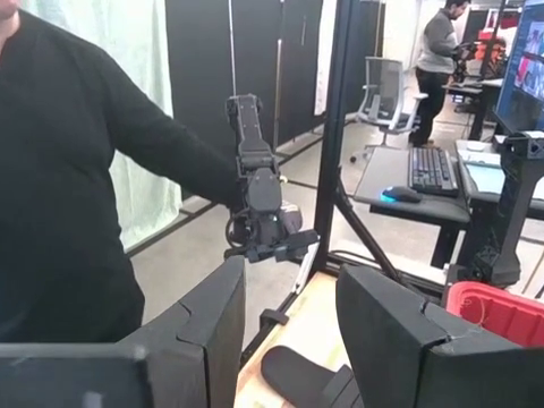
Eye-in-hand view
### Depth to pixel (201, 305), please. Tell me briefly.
Roughly 0.072 m from the viewpoint.

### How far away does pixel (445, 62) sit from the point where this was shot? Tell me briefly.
Roughly 3.466 m from the viewpoint.

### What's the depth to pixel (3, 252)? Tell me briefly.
Close to 0.456 m.

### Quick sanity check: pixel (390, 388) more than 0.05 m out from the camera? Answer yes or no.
Yes.

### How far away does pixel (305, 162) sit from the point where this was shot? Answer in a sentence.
Pixel (305, 162) sits about 4.194 m away.

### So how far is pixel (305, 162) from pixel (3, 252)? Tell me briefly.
Best guess: 3.843 m.

